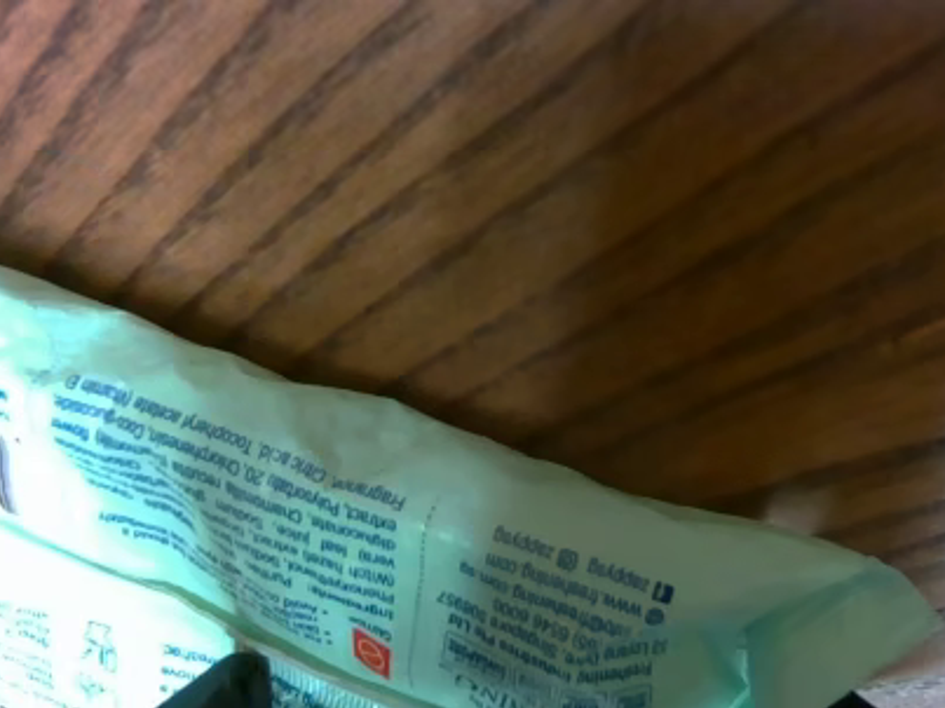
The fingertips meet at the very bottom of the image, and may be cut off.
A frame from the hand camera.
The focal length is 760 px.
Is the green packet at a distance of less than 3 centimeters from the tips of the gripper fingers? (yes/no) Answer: Yes
